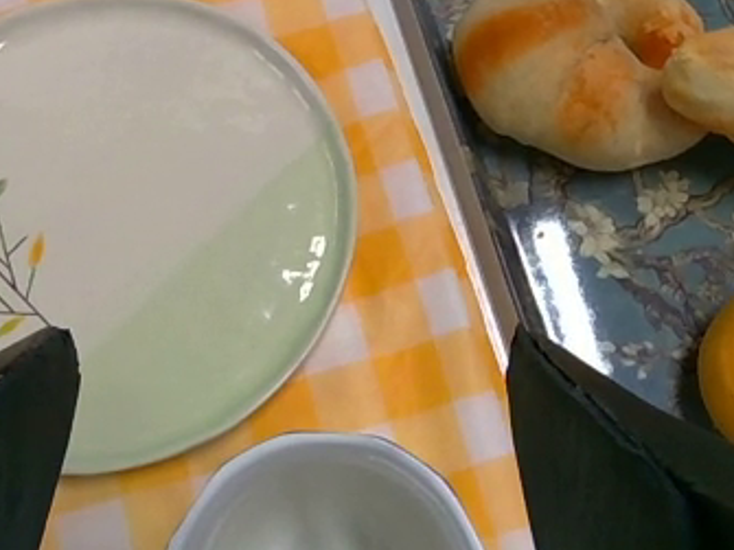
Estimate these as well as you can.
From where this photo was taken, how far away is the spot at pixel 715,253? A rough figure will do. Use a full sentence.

In this image, the depth of the spot at pixel 715,253 is roughly 35cm.

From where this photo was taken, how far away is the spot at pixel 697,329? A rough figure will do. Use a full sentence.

The spot at pixel 697,329 appears at a camera distance of 34cm.

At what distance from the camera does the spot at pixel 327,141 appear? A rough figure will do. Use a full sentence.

From the viewpoint of this photo, the spot at pixel 327,141 is 36cm away.

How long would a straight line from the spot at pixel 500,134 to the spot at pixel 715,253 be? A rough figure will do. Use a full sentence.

Measured in 3D, the distance from the spot at pixel 500,134 to the spot at pixel 715,253 is 10cm.

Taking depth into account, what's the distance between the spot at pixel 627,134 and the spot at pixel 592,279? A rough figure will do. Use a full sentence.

Between the spot at pixel 627,134 and the spot at pixel 592,279, the distance is 6cm.

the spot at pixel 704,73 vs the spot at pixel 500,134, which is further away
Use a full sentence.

Between the spot at pixel 704,73 and the spot at pixel 500,134, the more distant from the lens is the spot at pixel 500,134.

